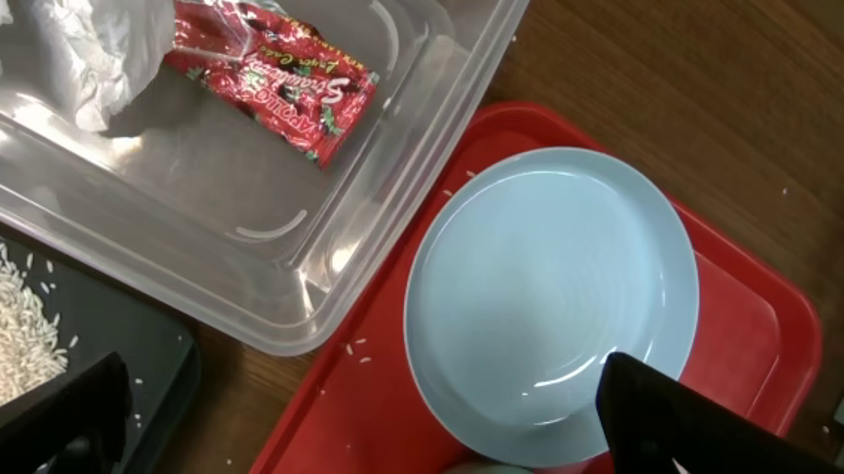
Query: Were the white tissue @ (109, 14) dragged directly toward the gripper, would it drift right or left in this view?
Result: right
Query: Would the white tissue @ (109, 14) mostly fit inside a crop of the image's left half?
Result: yes
